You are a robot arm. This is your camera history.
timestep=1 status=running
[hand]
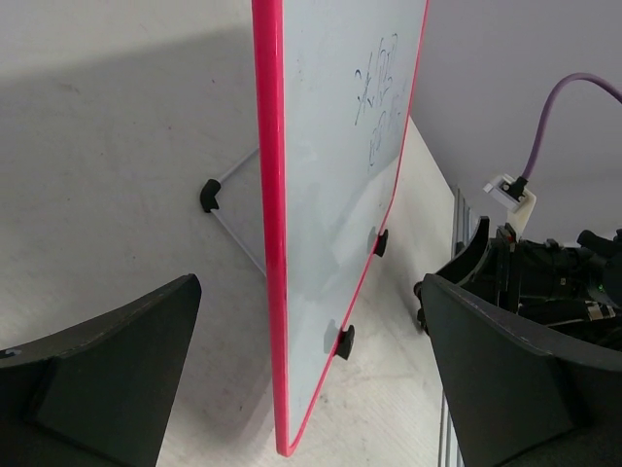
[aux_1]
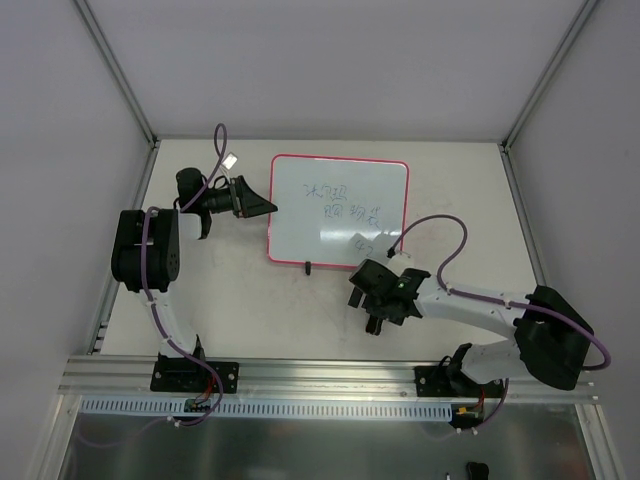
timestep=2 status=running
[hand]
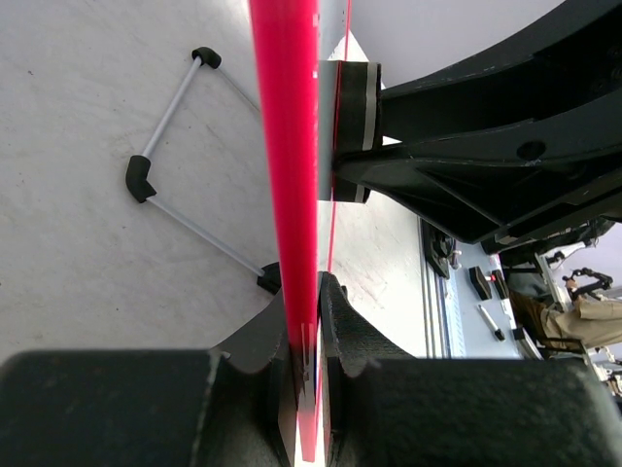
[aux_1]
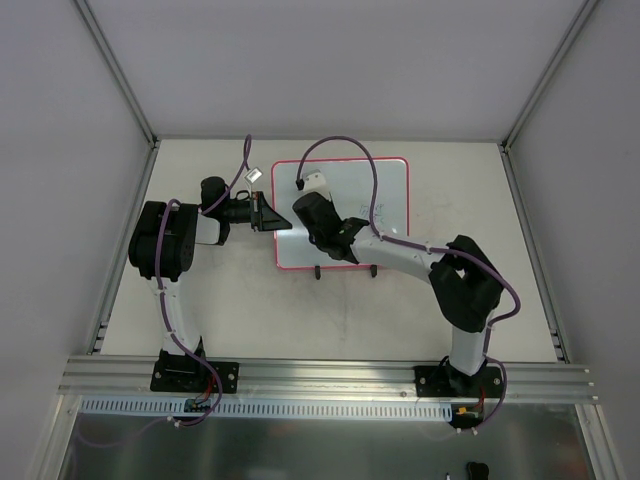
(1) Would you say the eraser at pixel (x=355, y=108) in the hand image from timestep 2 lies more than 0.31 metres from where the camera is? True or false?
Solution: false
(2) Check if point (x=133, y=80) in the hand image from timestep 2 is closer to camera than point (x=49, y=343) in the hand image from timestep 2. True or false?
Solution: false
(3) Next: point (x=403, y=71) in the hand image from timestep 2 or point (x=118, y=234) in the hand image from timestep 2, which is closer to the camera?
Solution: Point (x=118, y=234) in the hand image from timestep 2 is closest.
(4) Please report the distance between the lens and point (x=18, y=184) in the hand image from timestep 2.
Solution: 0.16 metres, roughly.
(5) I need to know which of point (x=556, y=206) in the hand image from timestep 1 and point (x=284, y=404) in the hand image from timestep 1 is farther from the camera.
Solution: Point (x=556, y=206) in the hand image from timestep 1 lies farther out.
